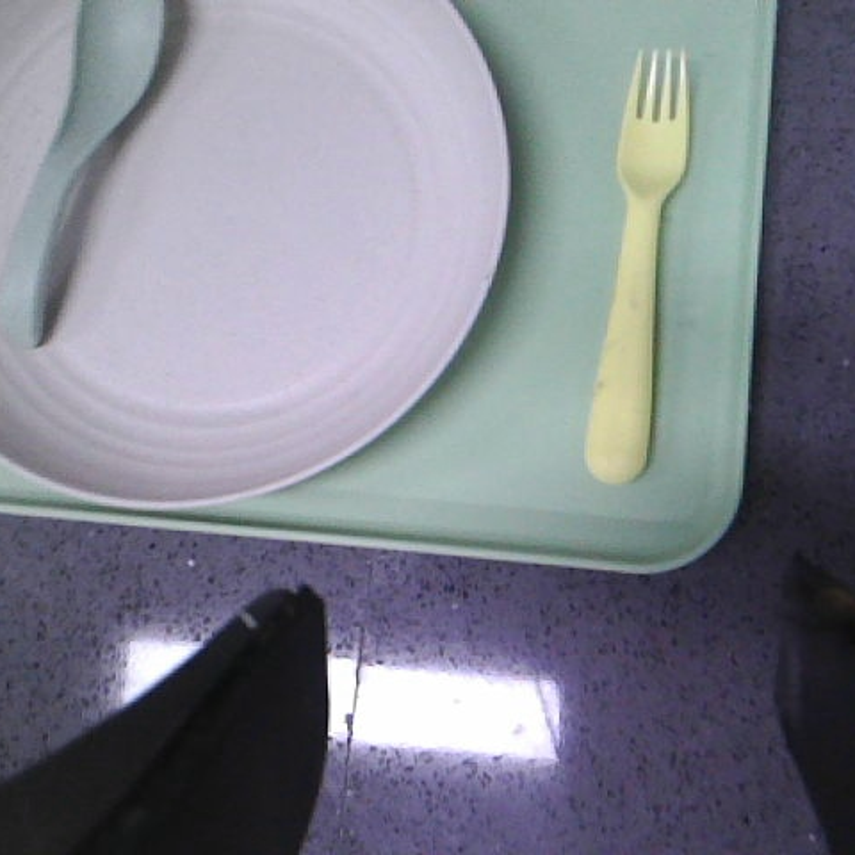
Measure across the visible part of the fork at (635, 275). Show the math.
Real size ≈ 16.2 cm
Opposite edges: (609, 481), (665, 54)
Apparent size = sqrt((665 - 609)^2 + (481 - 54)^2) = 431 px
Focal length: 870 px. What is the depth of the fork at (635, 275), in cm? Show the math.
Depth = focal length * real size / apparent size = 870 * 16.2 / 431 = 32.7 cm
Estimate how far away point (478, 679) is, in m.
0.304
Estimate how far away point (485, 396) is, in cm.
31.8
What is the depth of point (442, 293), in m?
0.318
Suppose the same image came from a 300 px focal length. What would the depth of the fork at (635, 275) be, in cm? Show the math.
Depth = focal length * real size / apparent size = 300 * 16.2 / 431 = 11.3 cm
